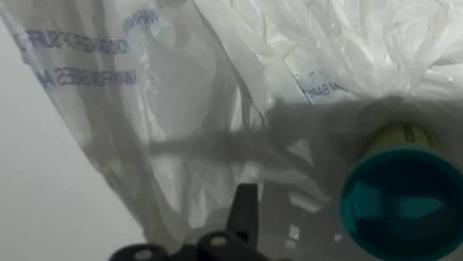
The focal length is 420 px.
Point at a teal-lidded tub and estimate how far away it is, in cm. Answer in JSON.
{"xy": [408, 204], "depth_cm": 17.0}
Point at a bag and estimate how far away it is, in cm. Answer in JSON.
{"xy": [325, 40], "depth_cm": 19.9}
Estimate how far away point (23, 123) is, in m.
0.269
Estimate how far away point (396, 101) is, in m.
0.203
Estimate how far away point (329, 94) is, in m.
0.205
